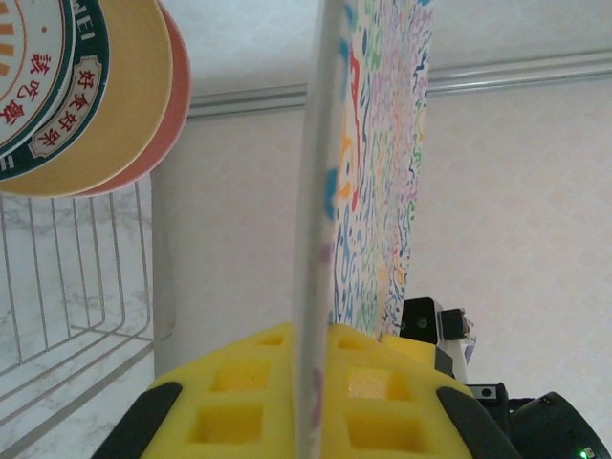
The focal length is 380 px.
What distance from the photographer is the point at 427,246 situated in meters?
0.63

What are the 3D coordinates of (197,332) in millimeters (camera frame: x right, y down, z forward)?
(-192, 187, 669)

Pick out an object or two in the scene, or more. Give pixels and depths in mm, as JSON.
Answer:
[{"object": "pink-red plate", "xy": [179, 86], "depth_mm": 303}, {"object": "yellow plate", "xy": [139, 105], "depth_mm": 278}]

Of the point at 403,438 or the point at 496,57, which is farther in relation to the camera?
the point at 496,57

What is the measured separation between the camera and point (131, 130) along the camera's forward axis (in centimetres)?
27.9

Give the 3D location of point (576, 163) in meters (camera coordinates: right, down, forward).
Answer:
(0.448, -0.107, 0.611)

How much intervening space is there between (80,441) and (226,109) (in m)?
0.54

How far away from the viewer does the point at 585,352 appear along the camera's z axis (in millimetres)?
585

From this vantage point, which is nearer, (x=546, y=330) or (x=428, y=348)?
(x=428, y=348)

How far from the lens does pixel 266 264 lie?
2.178 ft

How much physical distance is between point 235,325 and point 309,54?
0.46 m

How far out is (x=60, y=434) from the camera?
0.41 metres

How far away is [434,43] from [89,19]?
0.47 meters

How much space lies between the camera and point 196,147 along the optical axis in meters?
0.70

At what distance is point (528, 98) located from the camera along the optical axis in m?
0.63

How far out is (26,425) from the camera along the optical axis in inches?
14.60

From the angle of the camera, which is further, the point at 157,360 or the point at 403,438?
the point at 157,360

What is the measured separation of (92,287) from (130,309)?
93 mm
